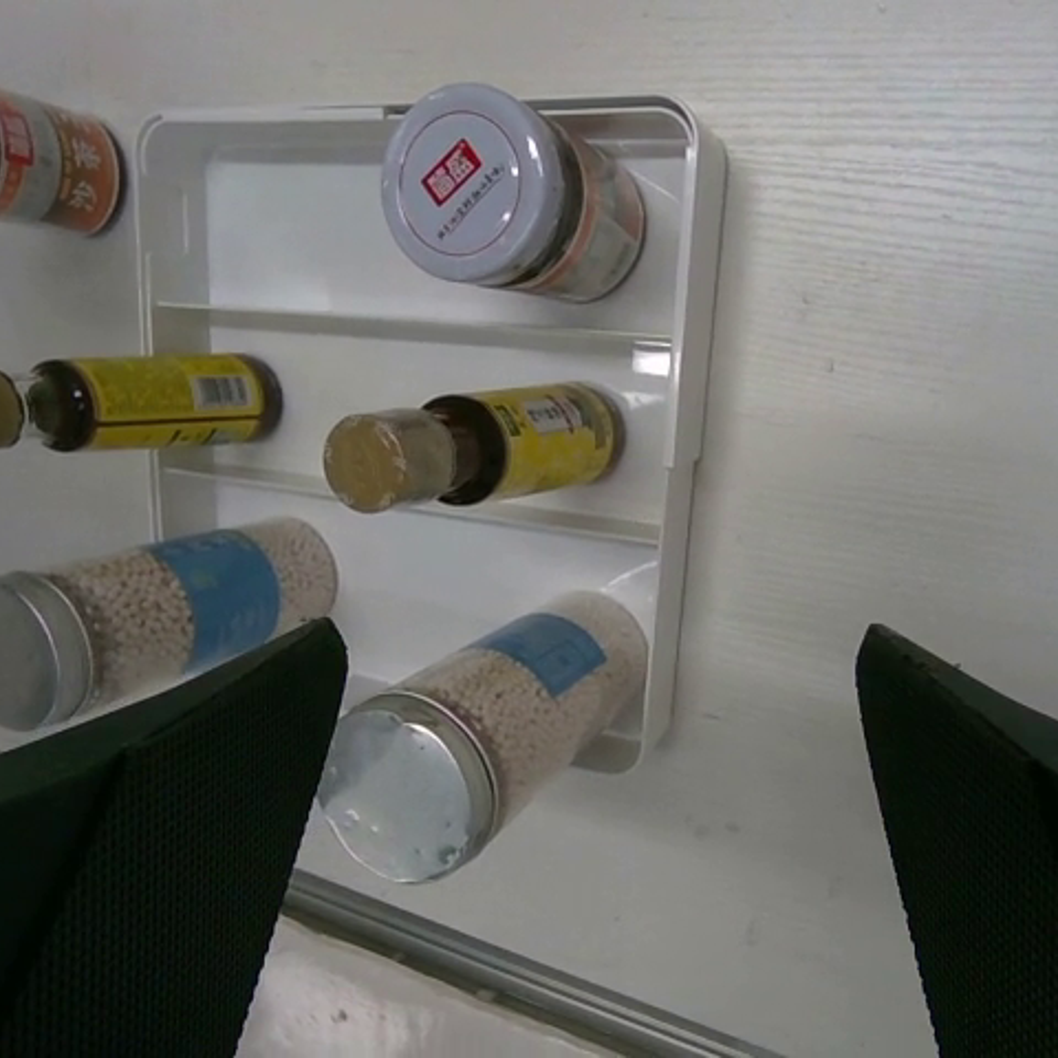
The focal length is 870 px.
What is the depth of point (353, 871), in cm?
47.7
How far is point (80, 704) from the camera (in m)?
0.32
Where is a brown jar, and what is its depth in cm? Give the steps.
Position in the image: (9, 155)
Edge pixels: (11, 219), (31, 100)
Size in pixels = √((31 - 11)² + (219 - 100)²) = 121 px
Actual size ≈ 5.7 cm
Depth = focal length · actual size / size in pixels = 870 · 5.7 / 121 = 41.0 cm
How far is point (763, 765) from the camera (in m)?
0.38
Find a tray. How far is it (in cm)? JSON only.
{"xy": [270, 254], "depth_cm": 42.0}
